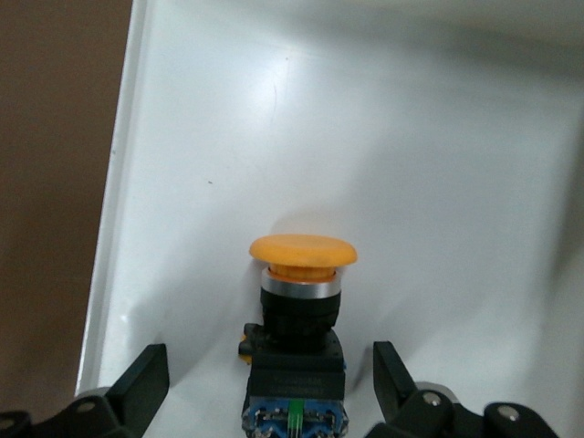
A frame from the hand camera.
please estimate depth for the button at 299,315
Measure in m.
Around 0.133 metres
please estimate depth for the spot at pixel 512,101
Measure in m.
Around 0.155 metres
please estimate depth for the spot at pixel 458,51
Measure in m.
Around 0.152 metres
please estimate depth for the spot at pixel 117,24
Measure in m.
Around 0.154 metres
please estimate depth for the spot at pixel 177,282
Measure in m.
Around 0.155 metres
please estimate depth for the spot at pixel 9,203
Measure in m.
Around 0.158 metres
